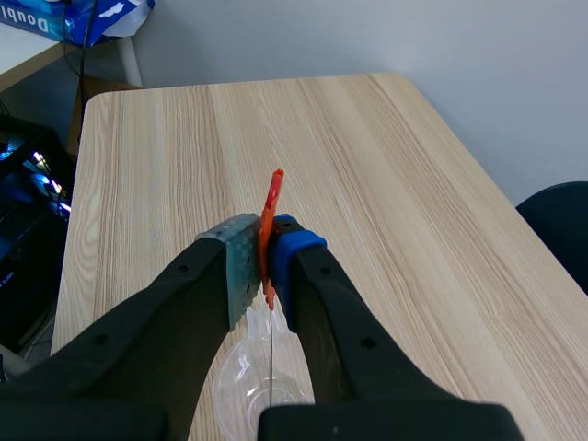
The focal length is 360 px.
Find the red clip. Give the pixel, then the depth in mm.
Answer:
(267, 222), 124 mm

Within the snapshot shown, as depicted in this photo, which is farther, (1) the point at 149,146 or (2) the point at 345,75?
(2) the point at 345,75

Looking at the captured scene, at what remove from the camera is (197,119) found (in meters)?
0.583

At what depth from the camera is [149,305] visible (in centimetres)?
7.4

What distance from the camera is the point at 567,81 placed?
24.47 inches

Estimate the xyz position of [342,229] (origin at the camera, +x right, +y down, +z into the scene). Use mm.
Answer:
(63, 12, 467)

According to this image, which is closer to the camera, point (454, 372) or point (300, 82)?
point (454, 372)

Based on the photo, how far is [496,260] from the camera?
45.5 cm

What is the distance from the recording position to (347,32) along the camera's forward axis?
689 millimetres

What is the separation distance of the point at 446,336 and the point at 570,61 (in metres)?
0.547

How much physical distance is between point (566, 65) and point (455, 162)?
282 mm

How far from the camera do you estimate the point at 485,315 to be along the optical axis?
0.407 m

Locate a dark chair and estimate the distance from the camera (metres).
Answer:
(560,222), 0.479 metres

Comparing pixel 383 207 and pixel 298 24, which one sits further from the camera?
pixel 298 24

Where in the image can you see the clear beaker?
[252,377]

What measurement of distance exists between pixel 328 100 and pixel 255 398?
49.7cm

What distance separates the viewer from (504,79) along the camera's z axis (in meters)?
0.656

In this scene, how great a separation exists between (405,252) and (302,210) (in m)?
0.143

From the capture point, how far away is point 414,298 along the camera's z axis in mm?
413

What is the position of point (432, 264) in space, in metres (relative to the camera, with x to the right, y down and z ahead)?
(0.172, 0.055, 0.444)
